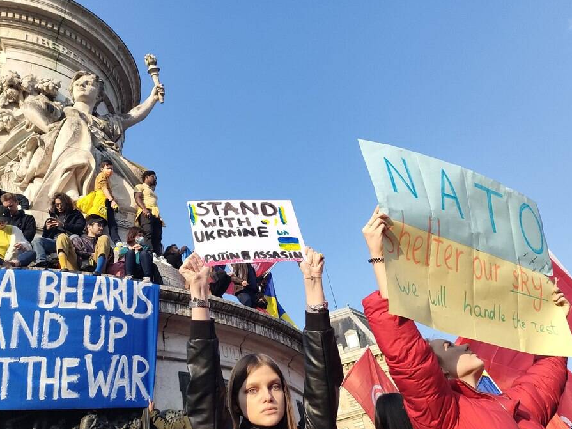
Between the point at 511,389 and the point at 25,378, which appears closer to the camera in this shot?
the point at 511,389

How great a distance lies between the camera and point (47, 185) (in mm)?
10936

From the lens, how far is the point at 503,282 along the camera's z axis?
422cm

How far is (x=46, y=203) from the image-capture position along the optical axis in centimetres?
1080

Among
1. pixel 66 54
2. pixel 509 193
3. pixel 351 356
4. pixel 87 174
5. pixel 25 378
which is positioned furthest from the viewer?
pixel 351 356

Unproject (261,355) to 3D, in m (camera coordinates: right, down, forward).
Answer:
(-0.10, 0.59, 2.87)

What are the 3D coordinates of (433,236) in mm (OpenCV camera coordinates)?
(837, 123, 3884)

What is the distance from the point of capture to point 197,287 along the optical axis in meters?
3.00

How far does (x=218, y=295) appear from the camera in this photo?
9.80 metres

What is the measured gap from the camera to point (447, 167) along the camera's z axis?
13.7 ft

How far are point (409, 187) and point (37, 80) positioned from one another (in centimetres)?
1029

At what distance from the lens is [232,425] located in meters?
2.73

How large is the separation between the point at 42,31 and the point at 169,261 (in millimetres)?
5956

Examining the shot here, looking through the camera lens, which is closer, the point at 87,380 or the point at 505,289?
the point at 505,289

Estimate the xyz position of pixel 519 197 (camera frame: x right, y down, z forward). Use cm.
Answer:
(160, -12, 469)

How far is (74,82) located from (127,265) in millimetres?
5850

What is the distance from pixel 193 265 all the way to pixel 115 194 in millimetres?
8745

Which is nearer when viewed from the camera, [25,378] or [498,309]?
[498,309]

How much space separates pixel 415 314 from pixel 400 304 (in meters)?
0.14

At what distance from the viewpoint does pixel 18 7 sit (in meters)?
12.9

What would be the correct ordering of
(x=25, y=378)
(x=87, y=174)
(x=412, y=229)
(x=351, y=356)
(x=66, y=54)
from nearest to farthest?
1. (x=412, y=229)
2. (x=25, y=378)
3. (x=87, y=174)
4. (x=66, y=54)
5. (x=351, y=356)

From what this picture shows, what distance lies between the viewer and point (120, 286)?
7351 mm

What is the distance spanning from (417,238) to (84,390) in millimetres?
4234
